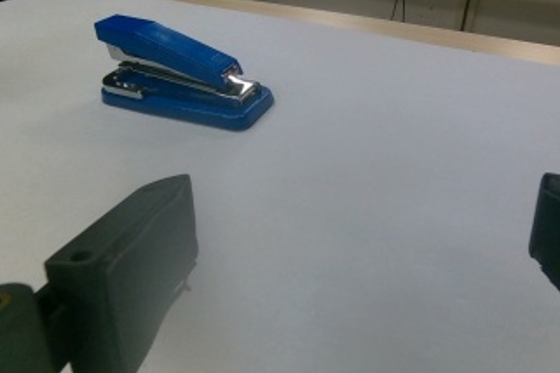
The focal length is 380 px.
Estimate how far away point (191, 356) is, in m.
0.149
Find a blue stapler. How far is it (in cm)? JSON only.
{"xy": [173, 81], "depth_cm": 27.5}
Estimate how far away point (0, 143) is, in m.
0.259
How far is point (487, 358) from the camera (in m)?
0.146
